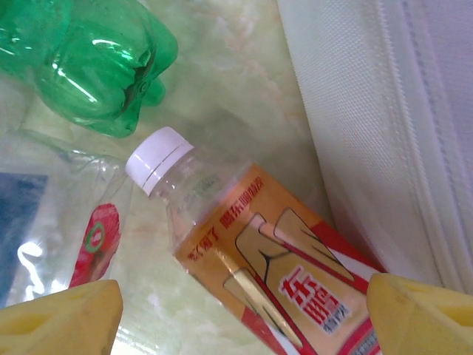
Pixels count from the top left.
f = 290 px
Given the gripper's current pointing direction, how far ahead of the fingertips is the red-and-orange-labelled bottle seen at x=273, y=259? Along the gripper's pointing direction, the red-and-orange-labelled bottle seen at x=273, y=259 lies ahead of the fingertips by 1.8 cm.
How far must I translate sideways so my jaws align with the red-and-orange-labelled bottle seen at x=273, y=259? Compared with the fingertips, the red-and-orange-labelled bottle seen at x=273, y=259 sits off to the side by 1.2 cm right.
